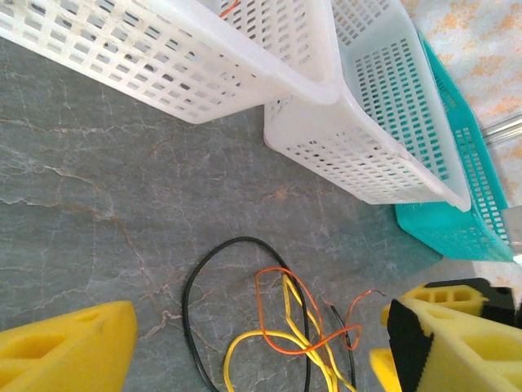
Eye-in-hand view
[request] Which side of the image, right or left, is farther from the teal basket at pixel (474, 234)?
[reply] left
[request] Is the teal basket at pixel (474, 234) neither left of the centre nor in the exact middle of the photo?
[reply] yes
